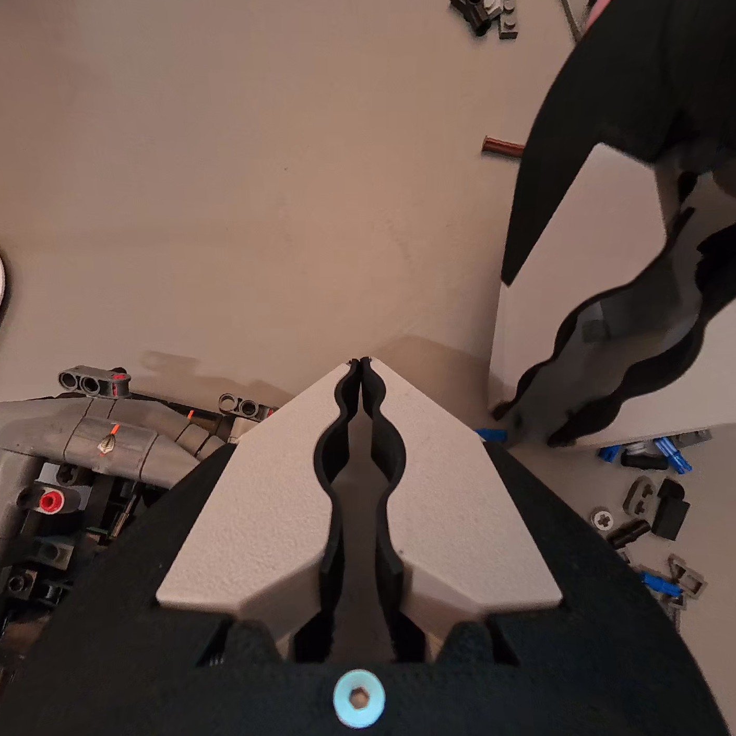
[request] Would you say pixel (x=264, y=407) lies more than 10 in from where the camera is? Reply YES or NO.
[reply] NO
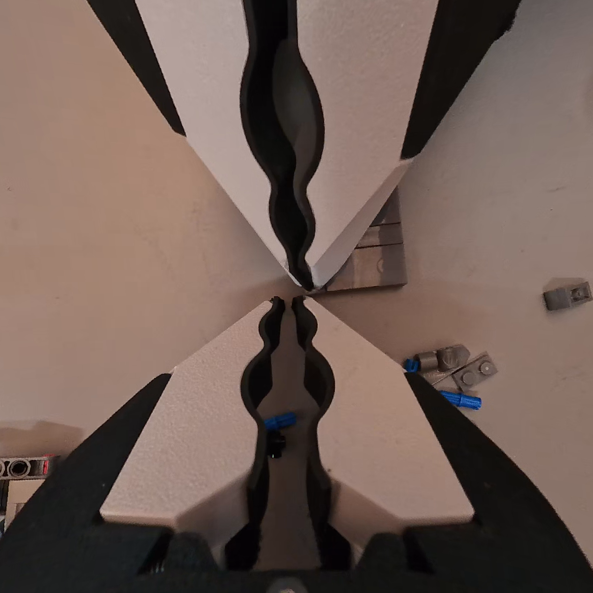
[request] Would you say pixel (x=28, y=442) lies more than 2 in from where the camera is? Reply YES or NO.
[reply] YES
